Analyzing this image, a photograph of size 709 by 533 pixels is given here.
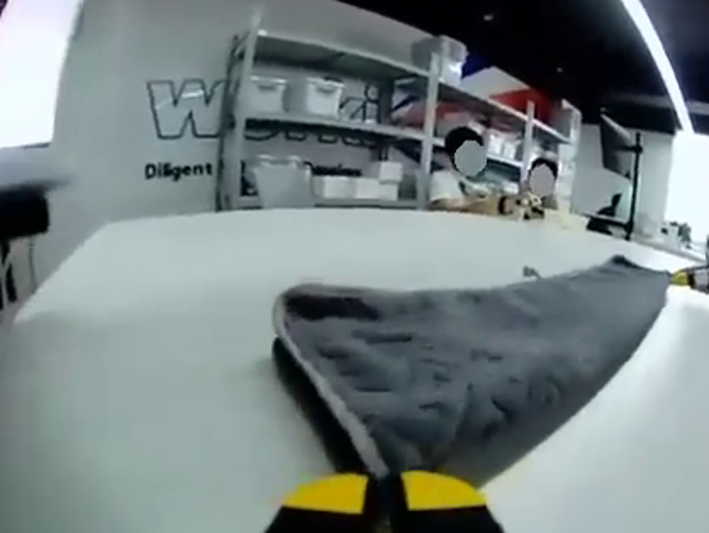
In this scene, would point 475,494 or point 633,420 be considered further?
point 633,420

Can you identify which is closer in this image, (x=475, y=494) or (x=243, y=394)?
(x=475, y=494)

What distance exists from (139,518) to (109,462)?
38mm

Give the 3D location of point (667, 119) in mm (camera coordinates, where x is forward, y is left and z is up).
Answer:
(3654, -4798, 2583)

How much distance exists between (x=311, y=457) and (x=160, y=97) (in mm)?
2769

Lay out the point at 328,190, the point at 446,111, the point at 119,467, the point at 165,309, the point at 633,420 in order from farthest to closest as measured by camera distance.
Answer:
the point at 446,111 > the point at 328,190 > the point at 165,309 > the point at 633,420 > the point at 119,467

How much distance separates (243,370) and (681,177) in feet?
20.742

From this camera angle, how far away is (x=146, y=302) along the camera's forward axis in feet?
0.999

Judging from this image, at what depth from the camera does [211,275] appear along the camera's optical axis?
39.5 centimetres

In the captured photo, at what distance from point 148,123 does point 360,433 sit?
107.80 inches

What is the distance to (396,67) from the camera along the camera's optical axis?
250.8 cm

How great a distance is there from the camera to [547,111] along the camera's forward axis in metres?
4.673

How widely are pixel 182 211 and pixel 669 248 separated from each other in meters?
4.089

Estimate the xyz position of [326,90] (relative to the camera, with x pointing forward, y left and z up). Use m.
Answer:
(2.113, 0.207, 1.140)

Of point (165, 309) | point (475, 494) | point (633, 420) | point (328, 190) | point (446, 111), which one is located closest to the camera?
point (475, 494)

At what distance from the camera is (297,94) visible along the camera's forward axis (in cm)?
214.8

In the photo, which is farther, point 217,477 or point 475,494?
point 217,477

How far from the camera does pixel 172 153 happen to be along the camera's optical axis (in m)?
2.286

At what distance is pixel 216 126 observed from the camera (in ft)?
7.917

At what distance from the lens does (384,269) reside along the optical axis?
460 millimetres

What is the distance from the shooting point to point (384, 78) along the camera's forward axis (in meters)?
2.928

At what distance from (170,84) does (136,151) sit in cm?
54.4

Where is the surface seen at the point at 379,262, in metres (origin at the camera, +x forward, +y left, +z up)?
(0.491, -0.034, 0.006)
